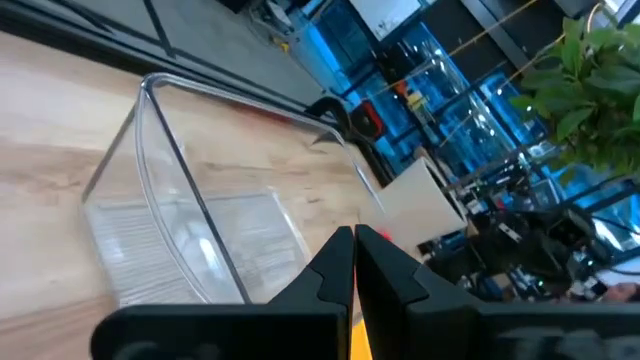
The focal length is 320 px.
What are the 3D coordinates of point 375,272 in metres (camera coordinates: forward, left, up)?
(0.077, -0.012, -0.021)

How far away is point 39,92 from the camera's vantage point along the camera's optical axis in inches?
8.48

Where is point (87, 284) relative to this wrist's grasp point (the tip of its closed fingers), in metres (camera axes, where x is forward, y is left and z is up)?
(0.065, 0.139, -0.036)

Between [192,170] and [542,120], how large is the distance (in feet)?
1.385

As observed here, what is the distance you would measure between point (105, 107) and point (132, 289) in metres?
0.149

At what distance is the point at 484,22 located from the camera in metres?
3.635

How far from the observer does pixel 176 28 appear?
2.254 m

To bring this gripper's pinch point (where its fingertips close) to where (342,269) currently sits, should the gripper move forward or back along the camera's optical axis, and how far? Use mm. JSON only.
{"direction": "back", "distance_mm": 37}

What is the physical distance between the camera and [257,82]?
2.852m

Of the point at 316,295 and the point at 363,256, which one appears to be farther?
the point at 363,256

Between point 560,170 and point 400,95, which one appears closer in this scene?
point 560,170

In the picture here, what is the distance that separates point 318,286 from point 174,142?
10.4 centimetres

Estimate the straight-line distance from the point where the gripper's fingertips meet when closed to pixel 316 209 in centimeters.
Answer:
33.4

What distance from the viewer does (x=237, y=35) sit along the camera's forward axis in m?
3.140

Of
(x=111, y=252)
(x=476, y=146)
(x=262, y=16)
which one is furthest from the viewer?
(x=262, y=16)

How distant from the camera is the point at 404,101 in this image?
4069mm

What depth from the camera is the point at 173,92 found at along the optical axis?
33.3 centimetres

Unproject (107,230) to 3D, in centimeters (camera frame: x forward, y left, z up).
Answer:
(20.0, 13.4, -2.9)

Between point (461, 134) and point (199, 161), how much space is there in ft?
12.811

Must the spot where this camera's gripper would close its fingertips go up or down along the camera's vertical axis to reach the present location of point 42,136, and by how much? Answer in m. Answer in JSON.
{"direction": "up", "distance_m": 0.048}

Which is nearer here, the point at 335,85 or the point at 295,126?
the point at 295,126

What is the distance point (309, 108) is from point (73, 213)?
567mm

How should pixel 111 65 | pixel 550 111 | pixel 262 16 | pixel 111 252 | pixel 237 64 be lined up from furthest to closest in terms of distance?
pixel 262 16 → pixel 237 64 → pixel 550 111 → pixel 111 65 → pixel 111 252

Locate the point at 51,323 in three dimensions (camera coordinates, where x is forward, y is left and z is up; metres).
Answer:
(0.154, 0.131, -0.068)

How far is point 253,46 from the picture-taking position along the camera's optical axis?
3.335m

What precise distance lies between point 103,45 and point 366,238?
0.296 metres

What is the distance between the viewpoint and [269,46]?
373.5 cm
